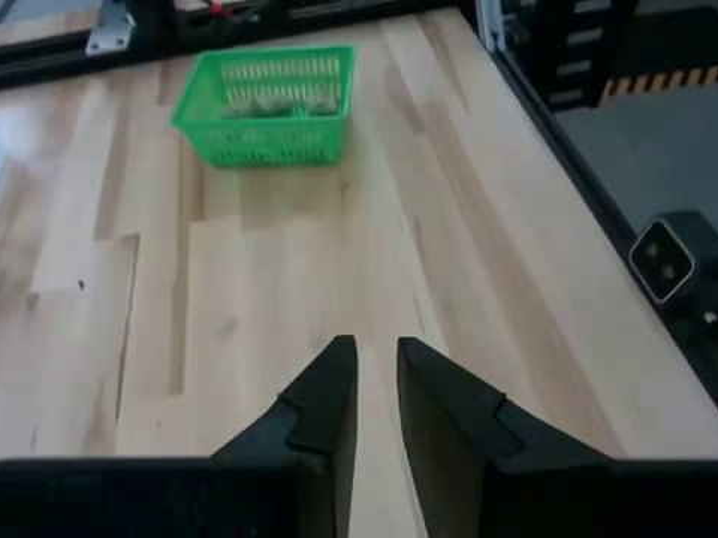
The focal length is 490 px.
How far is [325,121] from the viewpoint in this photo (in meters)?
0.391

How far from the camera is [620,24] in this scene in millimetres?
636

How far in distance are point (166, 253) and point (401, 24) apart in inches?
15.45

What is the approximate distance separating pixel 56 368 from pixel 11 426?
0.045 m

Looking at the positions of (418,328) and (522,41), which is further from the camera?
(522,41)

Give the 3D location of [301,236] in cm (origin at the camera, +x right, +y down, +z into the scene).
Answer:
(-4.7, -2.6, 38.9)

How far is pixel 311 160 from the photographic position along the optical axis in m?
0.436

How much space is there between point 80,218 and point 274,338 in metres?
0.227

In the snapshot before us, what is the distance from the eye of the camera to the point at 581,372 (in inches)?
12.14

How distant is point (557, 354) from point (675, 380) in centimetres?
6.8

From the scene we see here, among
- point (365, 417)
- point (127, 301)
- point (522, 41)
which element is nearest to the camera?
point (365, 417)

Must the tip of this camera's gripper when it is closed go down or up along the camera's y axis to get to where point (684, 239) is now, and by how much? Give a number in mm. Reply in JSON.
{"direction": "up", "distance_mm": 37}

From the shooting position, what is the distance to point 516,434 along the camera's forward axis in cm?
6.5

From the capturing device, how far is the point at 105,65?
1.822 feet

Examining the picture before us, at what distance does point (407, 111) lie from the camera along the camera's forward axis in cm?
47.6

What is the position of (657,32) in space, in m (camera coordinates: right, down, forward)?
(1.139, -0.908, 1.910)

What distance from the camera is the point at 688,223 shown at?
30.3 centimetres

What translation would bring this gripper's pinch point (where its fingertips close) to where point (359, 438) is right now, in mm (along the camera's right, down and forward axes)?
(-4, 82, 181)

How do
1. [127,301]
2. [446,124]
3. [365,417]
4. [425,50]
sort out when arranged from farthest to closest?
1. [425,50]
2. [446,124]
3. [127,301]
4. [365,417]

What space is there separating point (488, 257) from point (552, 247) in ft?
0.159

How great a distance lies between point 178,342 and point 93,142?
27.3 cm

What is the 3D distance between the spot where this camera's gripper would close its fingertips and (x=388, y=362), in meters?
0.215

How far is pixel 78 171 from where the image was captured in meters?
0.457

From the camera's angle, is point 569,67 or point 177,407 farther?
point 569,67

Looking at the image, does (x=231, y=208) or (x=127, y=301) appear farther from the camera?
(x=231, y=208)

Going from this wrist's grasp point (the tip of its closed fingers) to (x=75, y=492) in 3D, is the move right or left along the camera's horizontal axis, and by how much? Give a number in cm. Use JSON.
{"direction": "left", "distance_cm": 2.5}

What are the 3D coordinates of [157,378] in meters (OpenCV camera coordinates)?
(-0.137, 0.075, 0.322)
